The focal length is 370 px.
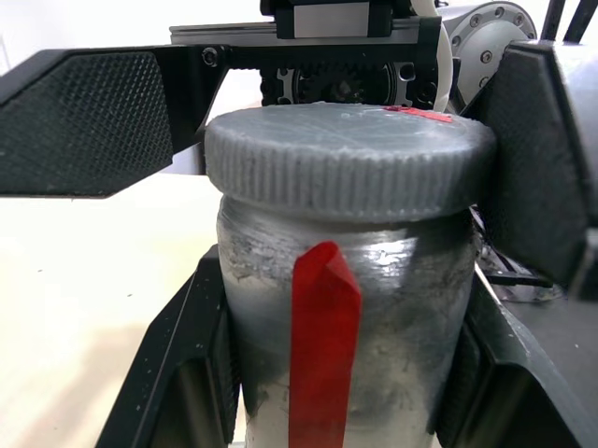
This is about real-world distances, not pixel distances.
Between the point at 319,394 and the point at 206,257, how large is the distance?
0.117ft

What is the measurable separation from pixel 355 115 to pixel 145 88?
43mm

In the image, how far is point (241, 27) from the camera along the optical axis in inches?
4.14

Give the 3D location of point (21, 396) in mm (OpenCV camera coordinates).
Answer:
(-198, 122, 258)

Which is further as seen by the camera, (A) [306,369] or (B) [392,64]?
(B) [392,64]

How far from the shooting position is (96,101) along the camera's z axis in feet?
0.211

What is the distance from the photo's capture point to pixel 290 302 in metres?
0.057

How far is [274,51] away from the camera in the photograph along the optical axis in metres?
0.104

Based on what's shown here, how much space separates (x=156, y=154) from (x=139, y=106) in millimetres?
13

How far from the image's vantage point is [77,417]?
0.797 ft

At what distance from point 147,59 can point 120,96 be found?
12 millimetres

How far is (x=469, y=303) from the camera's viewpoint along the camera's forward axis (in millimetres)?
65

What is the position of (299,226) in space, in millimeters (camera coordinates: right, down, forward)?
(0, 0, 55)

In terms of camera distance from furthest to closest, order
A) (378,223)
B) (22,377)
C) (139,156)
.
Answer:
(22,377)
(139,156)
(378,223)

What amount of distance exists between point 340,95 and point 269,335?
0.260 ft

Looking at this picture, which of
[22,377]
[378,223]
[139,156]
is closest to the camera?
[378,223]

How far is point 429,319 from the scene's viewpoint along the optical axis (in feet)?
0.189

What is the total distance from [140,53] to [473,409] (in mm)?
89

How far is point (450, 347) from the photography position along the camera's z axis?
0.062 m

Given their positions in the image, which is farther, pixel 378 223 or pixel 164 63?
pixel 164 63

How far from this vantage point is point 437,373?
0.062 m

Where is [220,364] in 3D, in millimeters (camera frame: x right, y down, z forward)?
(-13, 24, 62)

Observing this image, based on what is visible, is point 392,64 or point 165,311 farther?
point 392,64
